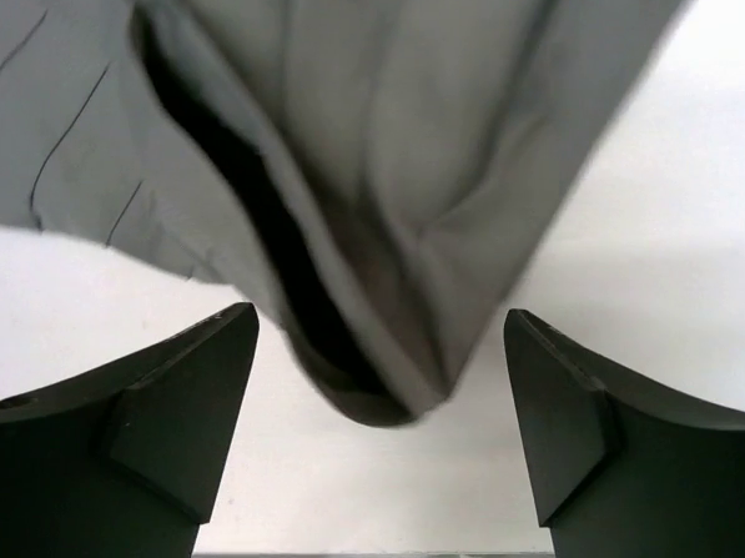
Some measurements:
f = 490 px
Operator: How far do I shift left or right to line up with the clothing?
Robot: 3.6 centimetres to the left
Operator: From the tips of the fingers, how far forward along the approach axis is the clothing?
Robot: 11.5 centimetres
